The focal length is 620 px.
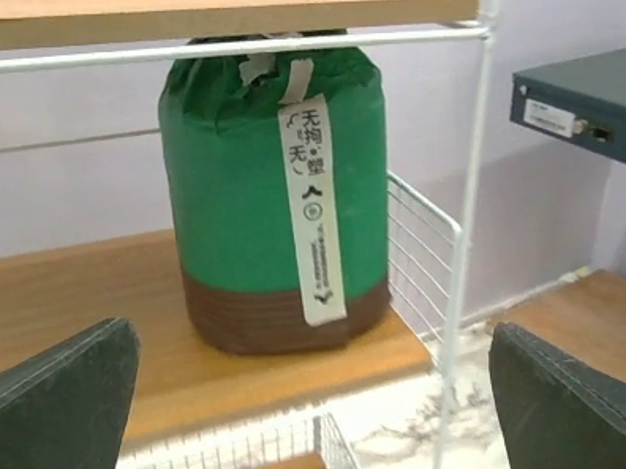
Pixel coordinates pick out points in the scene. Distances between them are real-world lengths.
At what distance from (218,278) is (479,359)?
0.472 m

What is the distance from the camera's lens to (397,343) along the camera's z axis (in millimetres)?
302

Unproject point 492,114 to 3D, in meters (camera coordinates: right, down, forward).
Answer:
(0.189, -0.126, 0.650)

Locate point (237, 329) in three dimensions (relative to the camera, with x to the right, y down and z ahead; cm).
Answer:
(-3.5, 4.5, 29.0)

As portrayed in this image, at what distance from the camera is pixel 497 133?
0.667 m

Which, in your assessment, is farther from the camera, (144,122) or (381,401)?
(381,401)

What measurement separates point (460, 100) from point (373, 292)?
377 mm

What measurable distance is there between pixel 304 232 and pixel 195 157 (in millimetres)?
56

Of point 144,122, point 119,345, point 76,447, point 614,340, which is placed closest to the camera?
point 76,447

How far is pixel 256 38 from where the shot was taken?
0.680 feet

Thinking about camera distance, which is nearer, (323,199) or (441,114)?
(323,199)

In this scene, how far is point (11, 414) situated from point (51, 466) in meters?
0.017

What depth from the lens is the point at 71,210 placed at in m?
0.490

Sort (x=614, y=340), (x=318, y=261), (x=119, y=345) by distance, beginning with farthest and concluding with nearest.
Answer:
(x=614, y=340) → (x=318, y=261) → (x=119, y=345)

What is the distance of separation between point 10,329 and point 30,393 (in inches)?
10.05

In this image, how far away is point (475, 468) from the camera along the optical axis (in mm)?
544

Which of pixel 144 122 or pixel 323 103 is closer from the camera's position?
pixel 323 103

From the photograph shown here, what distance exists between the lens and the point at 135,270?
1.231 feet

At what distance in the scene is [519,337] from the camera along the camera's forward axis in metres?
0.125

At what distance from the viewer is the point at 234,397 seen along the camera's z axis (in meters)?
0.273

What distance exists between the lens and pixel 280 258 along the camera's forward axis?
10.64 inches

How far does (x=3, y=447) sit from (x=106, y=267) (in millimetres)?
300

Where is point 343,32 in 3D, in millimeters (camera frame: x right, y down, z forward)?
(11, -68, 212)
